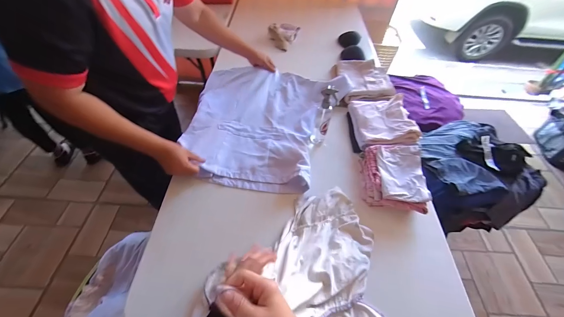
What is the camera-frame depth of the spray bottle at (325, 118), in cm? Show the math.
Edges: (332, 85), (317, 144)
Physical size parallel to the image plane ≈ 18.8 cm
Apparent size = √((332 − 317)² + (144 − 85)²) = 61 px
Focal length ≈ 240 px
Depth = focal length × physical size ÷ apparent size = 240 × 18.8 ÷ 61 = 74.0 cm
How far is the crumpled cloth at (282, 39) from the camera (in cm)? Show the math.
Edges: (267, 29), (300, 29)
Physical size parallel to the image plane ≈ 16.4 cm
Apparent size = 300 − 267 = 33 px
Depth = focal length × physical size ÷ apparent size = 240 × 16.4 ÷ 33 = 119.3 cm
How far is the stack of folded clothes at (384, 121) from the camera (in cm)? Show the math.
Edges: (349, 133), (418, 126)
Physical size parallel to the image plane ≈ 23.3 cm
Apparent size = √((418 − 349)² + (133 − 126)²) = 69 px
Depth = focal length × physical size ÷ apparent size = 240 × 23.3 ÷ 69 = 81.0 cm
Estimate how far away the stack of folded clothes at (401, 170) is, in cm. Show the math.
Edges: (363, 196), (431, 196)
Physical size parallel to the image plane ≈ 19.1 cm
Apparent size = 431 − 363 = 68 px
Depth = focal length × physical size ÷ apparent size = 240 × 19.1 ÷ 68 = 67.4 cm
